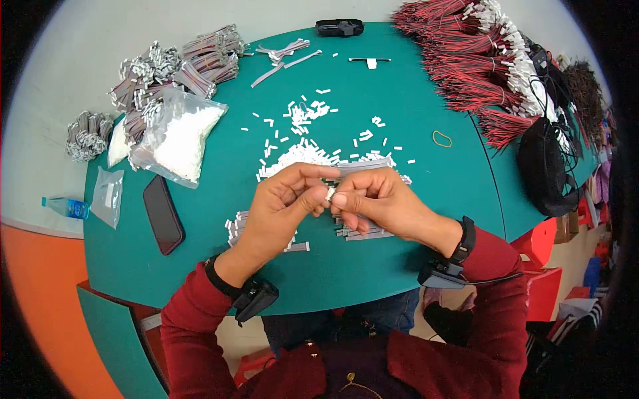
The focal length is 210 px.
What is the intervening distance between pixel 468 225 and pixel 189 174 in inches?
17.67

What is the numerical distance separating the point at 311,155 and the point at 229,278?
21.4 cm

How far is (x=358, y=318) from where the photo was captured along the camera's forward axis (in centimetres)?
40.7

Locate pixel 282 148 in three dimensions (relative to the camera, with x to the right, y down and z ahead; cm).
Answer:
(-4.8, -7.5, 32.7)

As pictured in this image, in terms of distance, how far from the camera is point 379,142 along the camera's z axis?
1.020ft

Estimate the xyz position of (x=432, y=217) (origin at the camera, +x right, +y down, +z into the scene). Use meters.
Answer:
(0.133, 0.026, 0.198)

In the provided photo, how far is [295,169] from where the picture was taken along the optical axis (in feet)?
0.69

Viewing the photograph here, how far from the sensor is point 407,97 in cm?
32.0

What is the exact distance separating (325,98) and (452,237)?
11.78 inches

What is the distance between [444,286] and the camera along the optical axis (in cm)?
20.3

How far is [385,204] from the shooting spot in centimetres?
19.7

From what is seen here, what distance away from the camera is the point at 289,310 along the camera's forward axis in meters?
0.28

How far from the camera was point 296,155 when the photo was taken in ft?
1.04

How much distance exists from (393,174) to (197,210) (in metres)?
0.32

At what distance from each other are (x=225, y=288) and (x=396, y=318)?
40.4 cm

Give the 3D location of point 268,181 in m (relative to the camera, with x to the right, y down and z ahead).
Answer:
(-0.045, -0.013, 0.208)

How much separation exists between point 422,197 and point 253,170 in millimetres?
276

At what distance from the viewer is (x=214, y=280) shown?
21.8cm
